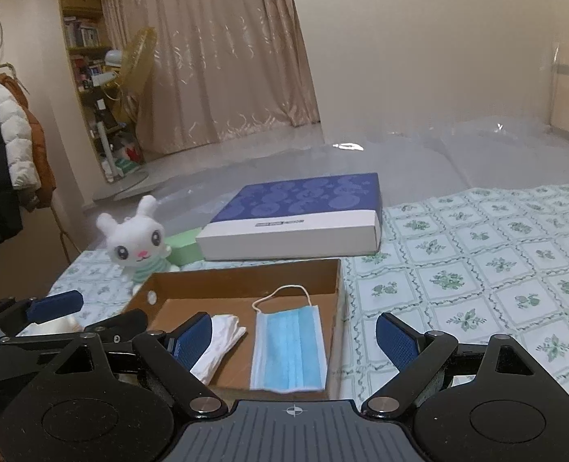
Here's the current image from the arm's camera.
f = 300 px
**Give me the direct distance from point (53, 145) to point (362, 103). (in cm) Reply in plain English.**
The 3D distance between point (53, 145) and point (362, 103) comes to 170.4 centimeters.

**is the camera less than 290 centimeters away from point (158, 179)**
Yes.

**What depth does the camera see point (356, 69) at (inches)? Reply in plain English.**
The depth of point (356, 69) is 43.8 inches.

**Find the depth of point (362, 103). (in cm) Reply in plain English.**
Seen from the camera, point (362, 103) lies at a depth of 117.8 centimeters.

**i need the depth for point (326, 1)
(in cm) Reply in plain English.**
The camera is separated from point (326, 1) by 97.9 centimeters.

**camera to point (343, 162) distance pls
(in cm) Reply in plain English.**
Measured from the camera, point (343, 162) is 96.7 centimeters away.

